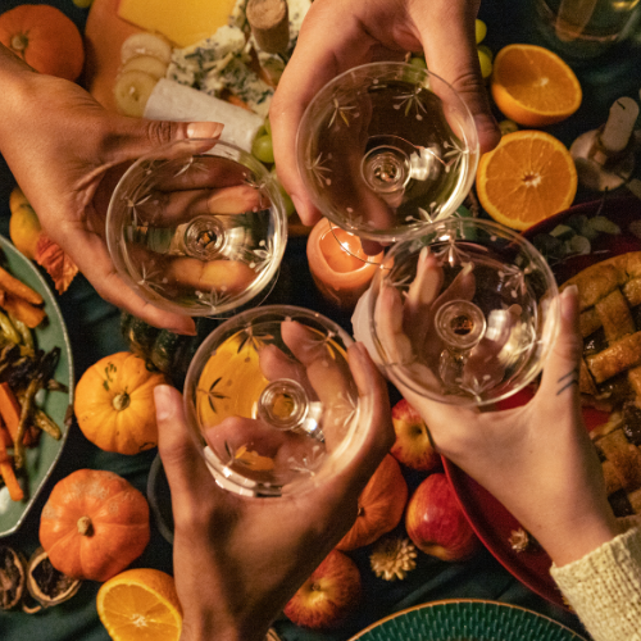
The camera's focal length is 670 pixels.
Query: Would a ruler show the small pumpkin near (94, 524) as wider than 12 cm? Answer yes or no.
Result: No
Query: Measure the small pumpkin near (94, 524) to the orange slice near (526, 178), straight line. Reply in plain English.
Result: Straight-line distance, the small pumpkin near (94, 524) to the orange slice near (526, 178): 40.1 cm.
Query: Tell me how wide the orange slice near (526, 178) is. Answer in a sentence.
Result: The span of the orange slice near (526, 178) from edge to edge is 7.4 cm.
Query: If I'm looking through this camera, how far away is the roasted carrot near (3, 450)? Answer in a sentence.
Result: From the lens, the roasted carrot near (3, 450) is about 49.5 cm away.
